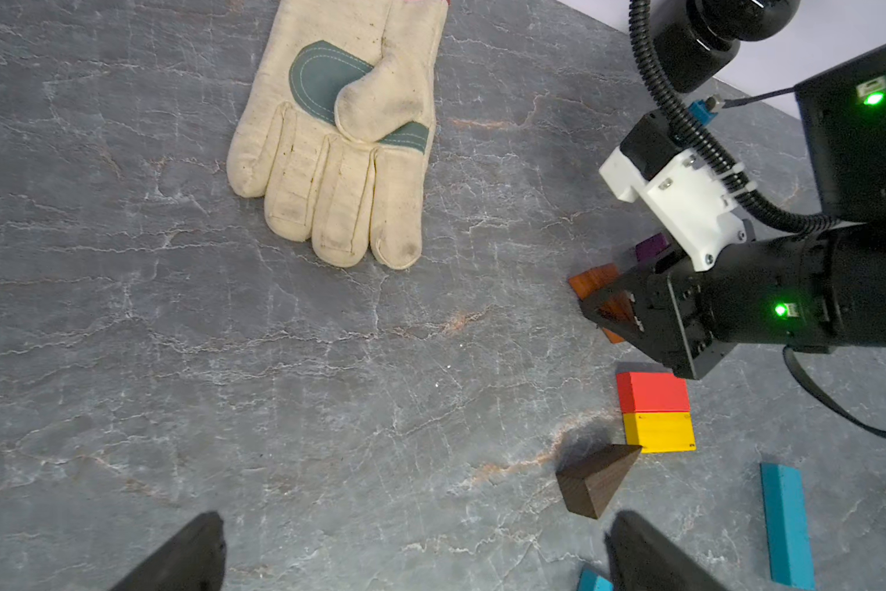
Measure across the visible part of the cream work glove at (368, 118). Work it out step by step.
Actual size ≈ 13.8 cm
Edge pixels: (246, 105), (434, 126)
Size in the image = √((434 - 246)² + (126 - 105)²) = 189 px
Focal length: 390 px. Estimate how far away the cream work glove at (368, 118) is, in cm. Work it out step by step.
Depth = focal length · actual size / size in the image = 390 · 13.8 / 189 = 28.5 cm
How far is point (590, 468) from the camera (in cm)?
27.7
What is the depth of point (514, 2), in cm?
40.3
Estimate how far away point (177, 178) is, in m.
0.253
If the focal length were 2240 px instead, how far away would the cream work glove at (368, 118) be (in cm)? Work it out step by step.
Depth = focal length · actual size / size in the image = 2240 · 13.8 / 189 = 163.6 cm
